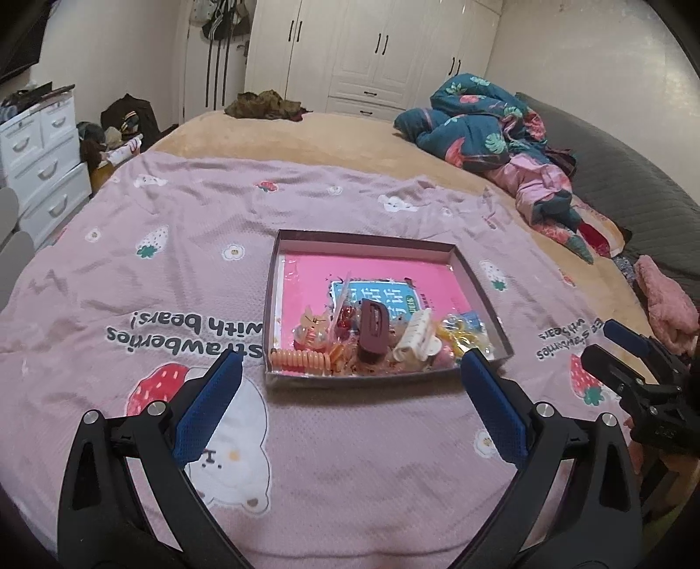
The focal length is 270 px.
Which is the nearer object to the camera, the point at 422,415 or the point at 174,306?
the point at 422,415

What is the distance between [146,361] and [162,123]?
3173 millimetres

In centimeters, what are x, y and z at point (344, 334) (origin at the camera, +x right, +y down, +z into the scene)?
(-0.5, 6.1, 29.4)

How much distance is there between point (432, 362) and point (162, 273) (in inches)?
14.61

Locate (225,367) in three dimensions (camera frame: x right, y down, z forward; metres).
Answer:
(-0.049, 0.034, 0.093)

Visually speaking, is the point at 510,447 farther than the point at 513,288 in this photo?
No

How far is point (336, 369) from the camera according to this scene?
0.900 ft

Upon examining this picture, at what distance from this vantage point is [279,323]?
1.028ft

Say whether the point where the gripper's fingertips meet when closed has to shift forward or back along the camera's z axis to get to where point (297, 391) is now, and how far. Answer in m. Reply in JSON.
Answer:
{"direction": "forward", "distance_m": 0.126}

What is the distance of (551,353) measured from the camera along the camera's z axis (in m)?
0.345

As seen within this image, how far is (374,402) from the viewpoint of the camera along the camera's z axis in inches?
10.36

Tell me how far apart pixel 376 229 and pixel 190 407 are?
1.479 ft

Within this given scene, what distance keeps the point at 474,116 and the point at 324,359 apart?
1288mm

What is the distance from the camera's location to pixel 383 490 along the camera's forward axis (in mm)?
190

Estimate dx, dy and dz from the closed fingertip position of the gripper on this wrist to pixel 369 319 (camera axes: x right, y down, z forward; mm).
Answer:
(23, 11, 175)

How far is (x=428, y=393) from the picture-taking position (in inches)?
11.04

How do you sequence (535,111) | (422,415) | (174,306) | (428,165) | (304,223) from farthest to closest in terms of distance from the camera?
(535,111)
(428,165)
(304,223)
(174,306)
(422,415)

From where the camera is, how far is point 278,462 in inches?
7.69

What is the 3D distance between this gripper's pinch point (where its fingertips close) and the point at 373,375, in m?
0.134

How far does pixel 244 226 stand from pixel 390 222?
0.274m

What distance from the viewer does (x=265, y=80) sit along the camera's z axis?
1891 millimetres

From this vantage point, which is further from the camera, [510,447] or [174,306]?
[174,306]

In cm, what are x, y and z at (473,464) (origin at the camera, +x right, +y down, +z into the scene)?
(13.3, 19.8, 21.6)

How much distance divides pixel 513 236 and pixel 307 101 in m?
2.326

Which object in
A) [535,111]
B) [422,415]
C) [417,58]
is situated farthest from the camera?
[417,58]

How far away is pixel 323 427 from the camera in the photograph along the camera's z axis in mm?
232

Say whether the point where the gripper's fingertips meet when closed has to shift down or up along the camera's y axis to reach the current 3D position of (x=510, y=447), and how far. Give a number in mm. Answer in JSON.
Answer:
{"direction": "down", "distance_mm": 17}
